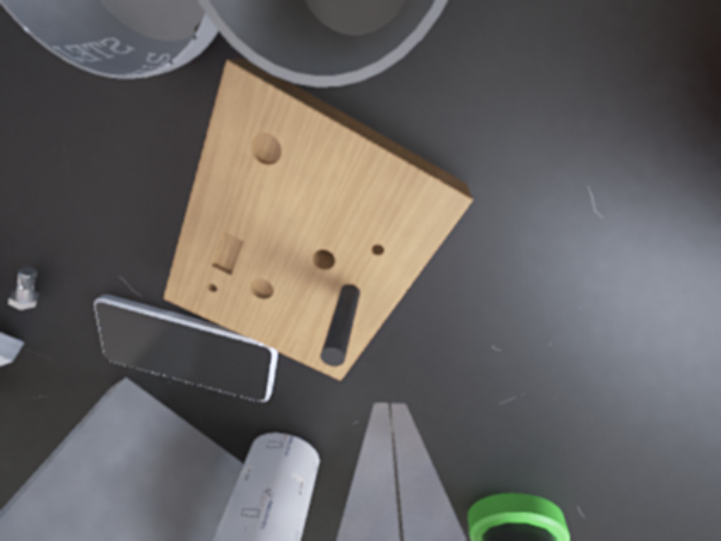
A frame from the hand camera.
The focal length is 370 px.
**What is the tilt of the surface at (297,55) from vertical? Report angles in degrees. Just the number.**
10

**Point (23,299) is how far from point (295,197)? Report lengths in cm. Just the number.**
24.9

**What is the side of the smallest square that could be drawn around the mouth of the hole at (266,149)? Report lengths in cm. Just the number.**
1.6

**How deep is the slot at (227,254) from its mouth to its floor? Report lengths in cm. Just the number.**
0.5

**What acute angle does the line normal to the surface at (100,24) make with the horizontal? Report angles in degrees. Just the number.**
32

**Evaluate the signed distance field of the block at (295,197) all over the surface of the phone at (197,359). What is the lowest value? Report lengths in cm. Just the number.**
1.7

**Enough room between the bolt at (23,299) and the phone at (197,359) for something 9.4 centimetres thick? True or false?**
false

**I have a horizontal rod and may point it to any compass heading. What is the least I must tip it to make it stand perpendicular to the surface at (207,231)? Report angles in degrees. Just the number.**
90

